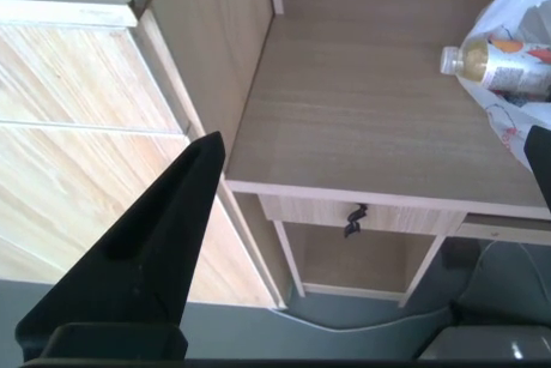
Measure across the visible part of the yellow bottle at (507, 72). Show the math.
Real size ≈ 6.9 cm
Edges: (506, 91), (511, 41)
Apparent size = √((511 - 506)² + (91 - 41)²) = 50 px
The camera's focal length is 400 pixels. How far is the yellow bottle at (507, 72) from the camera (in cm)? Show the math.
Distance from the camera = focal length · real size / apparent size = 400 · 6.9 / 50 = 55.2 cm
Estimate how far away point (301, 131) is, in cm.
54.9
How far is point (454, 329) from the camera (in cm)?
108.1
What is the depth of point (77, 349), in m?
0.07
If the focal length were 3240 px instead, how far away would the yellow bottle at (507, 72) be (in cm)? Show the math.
Distance from the camera = focal length · real size / apparent size = 3240 · 6.9 / 50 = 447.1 cm
